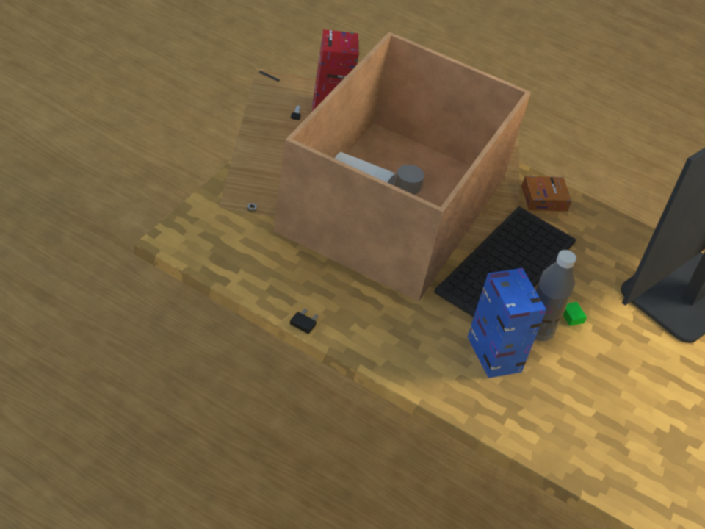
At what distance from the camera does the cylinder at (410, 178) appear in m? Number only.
2.25
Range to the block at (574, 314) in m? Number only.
2.09
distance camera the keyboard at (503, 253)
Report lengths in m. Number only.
2.18
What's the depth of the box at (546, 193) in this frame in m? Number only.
2.29
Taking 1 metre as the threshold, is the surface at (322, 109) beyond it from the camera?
Yep.
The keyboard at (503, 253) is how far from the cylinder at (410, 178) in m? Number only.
0.23
